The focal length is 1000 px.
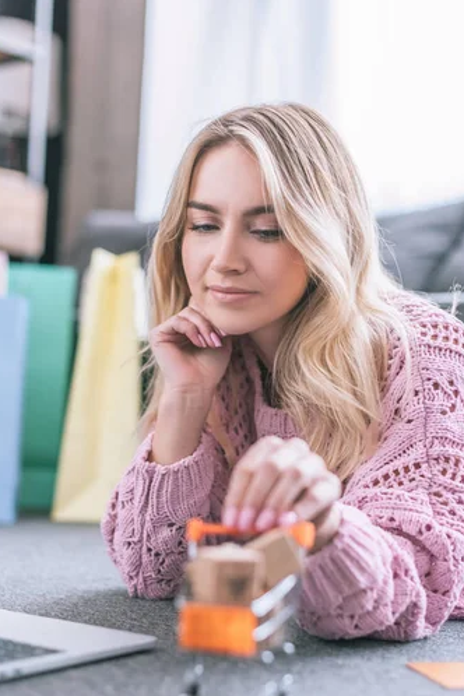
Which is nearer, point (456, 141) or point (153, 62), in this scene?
point (456, 141)

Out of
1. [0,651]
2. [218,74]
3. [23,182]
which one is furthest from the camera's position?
[218,74]

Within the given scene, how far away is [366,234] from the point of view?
1.15m

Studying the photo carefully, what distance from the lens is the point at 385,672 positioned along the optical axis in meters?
0.84

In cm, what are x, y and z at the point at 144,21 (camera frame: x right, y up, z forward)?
(-27, 99, 307)

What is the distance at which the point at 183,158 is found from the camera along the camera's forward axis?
1.16m

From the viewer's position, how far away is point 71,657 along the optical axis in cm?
80

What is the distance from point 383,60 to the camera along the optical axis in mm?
2697

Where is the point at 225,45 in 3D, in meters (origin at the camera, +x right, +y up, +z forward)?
(-0.02, 0.91, 3.03)

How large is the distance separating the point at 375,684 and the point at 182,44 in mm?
2575

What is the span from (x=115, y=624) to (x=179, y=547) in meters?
0.13

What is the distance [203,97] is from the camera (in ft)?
9.99

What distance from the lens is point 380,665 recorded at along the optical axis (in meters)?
0.86

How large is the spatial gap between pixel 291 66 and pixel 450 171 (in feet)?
2.02

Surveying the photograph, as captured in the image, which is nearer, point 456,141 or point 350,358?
point 350,358

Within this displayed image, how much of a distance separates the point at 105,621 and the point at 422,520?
1.13 ft

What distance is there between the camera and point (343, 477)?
1087 millimetres

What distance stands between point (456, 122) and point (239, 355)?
151cm

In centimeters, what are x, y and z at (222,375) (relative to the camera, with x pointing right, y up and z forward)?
(-1, -3, 116)

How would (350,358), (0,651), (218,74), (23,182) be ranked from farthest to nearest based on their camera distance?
(218,74)
(23,182)
(350,358)
(0,651)

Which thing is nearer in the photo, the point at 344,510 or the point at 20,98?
the point at 344,510

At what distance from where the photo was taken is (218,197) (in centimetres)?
107

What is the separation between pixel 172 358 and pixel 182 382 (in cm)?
3
